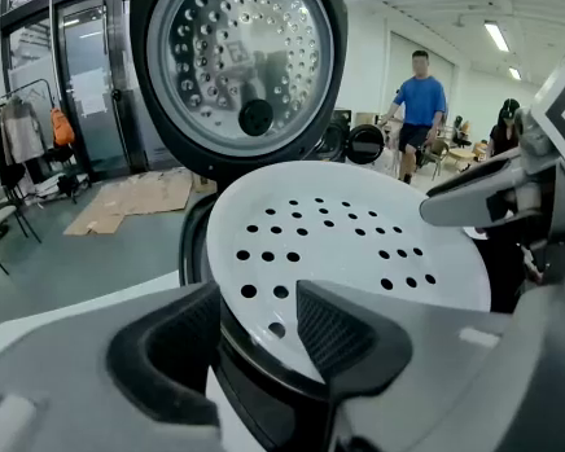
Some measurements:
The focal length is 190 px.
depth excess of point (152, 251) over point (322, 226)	111.5cm
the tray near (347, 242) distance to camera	16.8cm
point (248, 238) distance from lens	15.2cm
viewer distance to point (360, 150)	206.7cm
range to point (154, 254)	127.2cm
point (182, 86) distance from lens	13.9cm
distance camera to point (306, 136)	25.7cm
